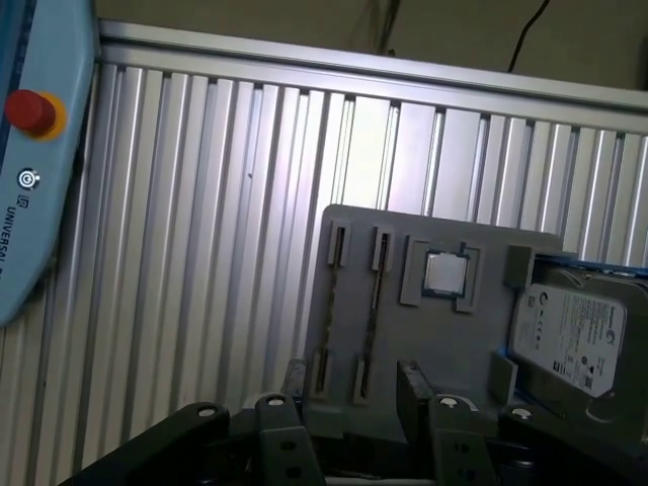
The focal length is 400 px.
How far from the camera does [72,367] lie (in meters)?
0.35

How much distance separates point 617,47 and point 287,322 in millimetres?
985

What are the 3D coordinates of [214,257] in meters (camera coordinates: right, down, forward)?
(-0.095, 0.009, 0.346)

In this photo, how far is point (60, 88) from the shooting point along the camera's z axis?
302 millimetres

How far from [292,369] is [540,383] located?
0.23 m

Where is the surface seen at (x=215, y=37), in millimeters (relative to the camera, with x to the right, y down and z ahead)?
(-93, -179, 339)

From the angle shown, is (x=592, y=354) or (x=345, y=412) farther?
(x=345, y=412)

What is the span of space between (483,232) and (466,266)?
3.5cm

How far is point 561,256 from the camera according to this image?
0.948 ft

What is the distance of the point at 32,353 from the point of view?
0.35 metres

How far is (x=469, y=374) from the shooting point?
0.34m

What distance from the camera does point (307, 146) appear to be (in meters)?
0.34

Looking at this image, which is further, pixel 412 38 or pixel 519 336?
pixel 412 38

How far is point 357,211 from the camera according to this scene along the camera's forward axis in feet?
1.11

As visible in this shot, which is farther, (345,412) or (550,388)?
(345,412)

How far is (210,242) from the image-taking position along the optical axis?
13.61 inches

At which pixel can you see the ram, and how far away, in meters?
[374, 314], 0.337 meters

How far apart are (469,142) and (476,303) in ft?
0.45
